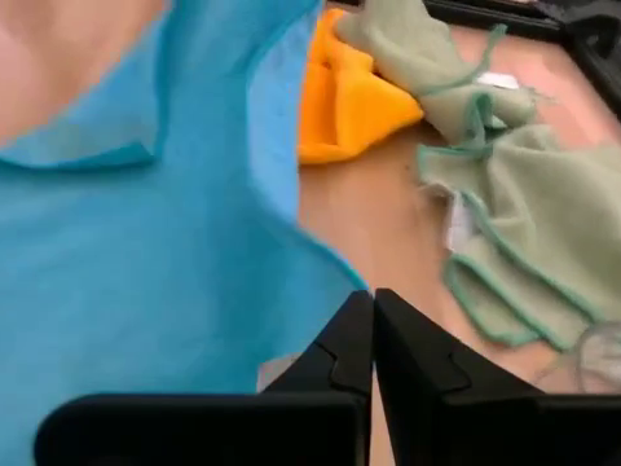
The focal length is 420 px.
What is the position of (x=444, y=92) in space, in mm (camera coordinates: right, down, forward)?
(117, -122, 359)

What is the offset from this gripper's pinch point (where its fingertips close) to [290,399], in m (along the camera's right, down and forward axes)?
(-0.017, -0.005, -0.073)

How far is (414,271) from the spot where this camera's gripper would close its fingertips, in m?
0.204

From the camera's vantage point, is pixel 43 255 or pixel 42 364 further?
pixel 43 255

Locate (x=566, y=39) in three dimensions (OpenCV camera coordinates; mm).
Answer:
(372, -281, 589)

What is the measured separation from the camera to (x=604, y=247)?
11.84 inches

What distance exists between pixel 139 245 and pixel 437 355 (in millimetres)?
237

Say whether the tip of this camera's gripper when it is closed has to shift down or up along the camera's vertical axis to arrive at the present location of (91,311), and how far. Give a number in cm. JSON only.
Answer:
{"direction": "down", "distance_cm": 2.5}

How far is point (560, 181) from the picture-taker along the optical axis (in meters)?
0.320

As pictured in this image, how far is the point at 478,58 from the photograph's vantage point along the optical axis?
52.0 centimetres

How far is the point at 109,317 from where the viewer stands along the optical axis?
9.36 inches

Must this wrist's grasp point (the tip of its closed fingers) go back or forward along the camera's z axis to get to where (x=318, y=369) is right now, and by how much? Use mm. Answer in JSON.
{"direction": "back", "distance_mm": 44}

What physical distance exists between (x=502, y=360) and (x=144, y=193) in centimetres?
26.6

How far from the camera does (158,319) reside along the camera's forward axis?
240 mm

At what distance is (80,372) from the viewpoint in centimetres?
21.8

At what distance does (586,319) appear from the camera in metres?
0.294

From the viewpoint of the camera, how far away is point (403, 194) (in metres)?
0.350

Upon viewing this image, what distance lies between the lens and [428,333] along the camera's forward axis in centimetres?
7.8

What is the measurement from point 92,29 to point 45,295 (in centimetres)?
29.6

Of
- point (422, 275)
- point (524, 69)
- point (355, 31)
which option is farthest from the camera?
point (524, 69)

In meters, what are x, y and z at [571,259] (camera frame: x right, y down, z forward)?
(0.200, 0.020, 0.310)

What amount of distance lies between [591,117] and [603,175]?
21.4 centimetres

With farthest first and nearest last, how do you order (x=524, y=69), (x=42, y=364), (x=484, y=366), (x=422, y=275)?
(x=524, y=69)
(x=422, y=275)
(x=42, y=364)
(x=484, y=366)

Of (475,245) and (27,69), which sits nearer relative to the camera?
(475,245)

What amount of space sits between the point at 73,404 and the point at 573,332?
1.083 feet

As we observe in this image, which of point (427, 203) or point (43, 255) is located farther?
point (427, 203)

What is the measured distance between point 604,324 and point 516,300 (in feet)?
0.212
